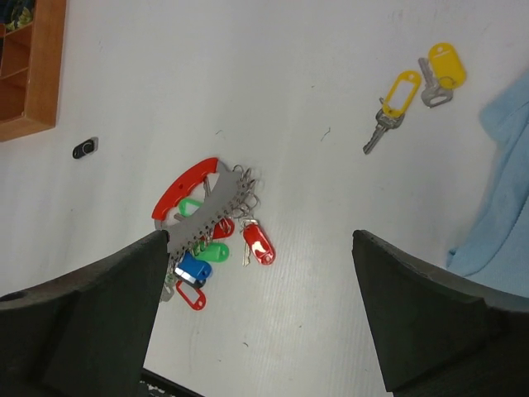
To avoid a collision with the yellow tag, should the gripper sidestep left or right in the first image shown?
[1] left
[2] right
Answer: 1
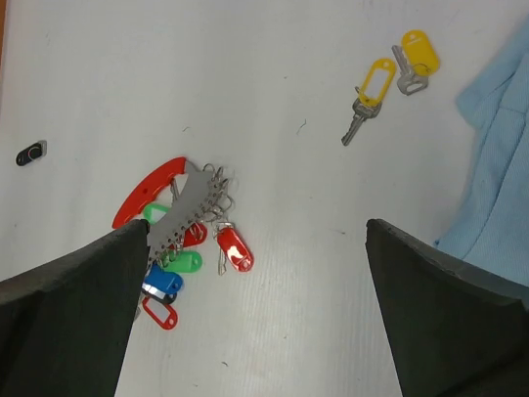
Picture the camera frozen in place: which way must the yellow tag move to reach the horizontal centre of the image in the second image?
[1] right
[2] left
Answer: 2
